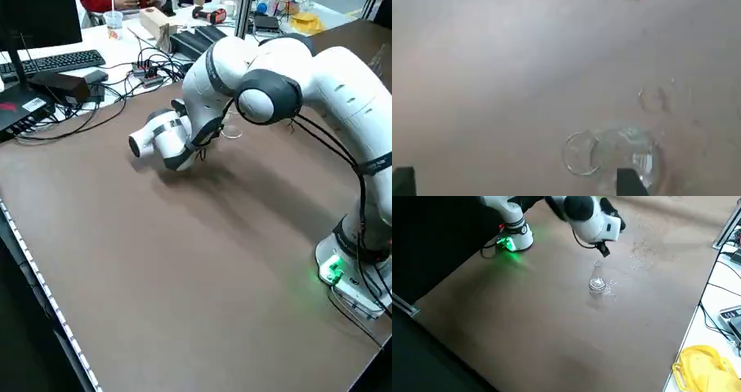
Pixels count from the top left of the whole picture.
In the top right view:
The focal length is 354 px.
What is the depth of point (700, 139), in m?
0.384
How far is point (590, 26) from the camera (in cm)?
48.3
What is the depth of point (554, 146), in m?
0.452
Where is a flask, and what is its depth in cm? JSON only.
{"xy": [618, 157], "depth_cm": 41.3}
